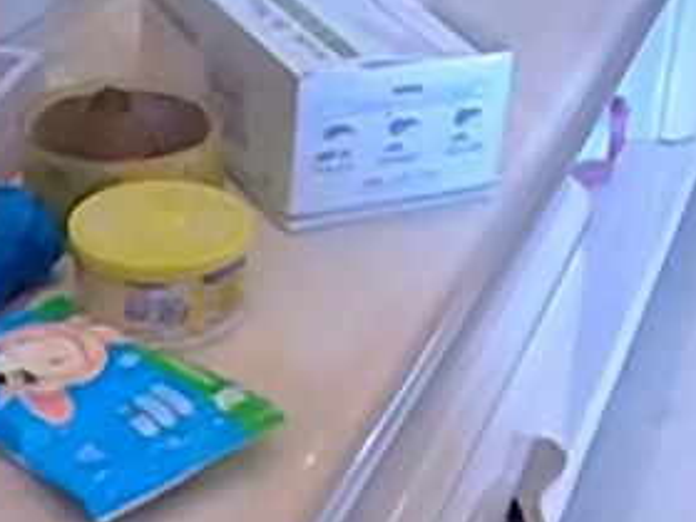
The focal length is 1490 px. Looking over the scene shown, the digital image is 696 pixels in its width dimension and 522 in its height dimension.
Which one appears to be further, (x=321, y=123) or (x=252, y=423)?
(x=321, y=123)

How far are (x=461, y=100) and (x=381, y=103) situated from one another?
0.035 meters

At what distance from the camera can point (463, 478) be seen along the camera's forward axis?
2.962 feet

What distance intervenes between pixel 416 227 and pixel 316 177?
0.172 feet

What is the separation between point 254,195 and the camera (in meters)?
0.639

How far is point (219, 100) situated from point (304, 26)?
0.184 feet

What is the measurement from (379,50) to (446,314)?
0.424 ft

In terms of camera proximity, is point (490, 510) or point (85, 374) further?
point (490, 510)

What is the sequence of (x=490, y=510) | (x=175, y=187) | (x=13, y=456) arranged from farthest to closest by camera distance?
1. (x=490, y=510)
2. (x=175, y=187)
3. (x=13, y=456)

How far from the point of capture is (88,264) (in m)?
0.531

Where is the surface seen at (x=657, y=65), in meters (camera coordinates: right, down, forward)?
(0.302, -0.191, 1.485)

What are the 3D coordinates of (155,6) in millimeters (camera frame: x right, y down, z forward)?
(-91, -120, 696)

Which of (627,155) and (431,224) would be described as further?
(627,155)

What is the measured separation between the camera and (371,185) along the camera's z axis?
612 millimetres

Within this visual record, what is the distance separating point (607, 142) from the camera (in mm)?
1501

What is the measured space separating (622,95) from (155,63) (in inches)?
34.20

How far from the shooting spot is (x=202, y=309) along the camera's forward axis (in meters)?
0.529

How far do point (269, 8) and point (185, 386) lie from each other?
20.2cm

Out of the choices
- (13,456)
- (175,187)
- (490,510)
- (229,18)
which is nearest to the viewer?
(13,456)

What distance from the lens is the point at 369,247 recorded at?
2.053ft

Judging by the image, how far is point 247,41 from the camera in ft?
2.017

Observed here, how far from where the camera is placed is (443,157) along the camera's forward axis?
0.618 m

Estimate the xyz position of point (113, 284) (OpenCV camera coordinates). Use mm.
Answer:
(-84, 8, 526)
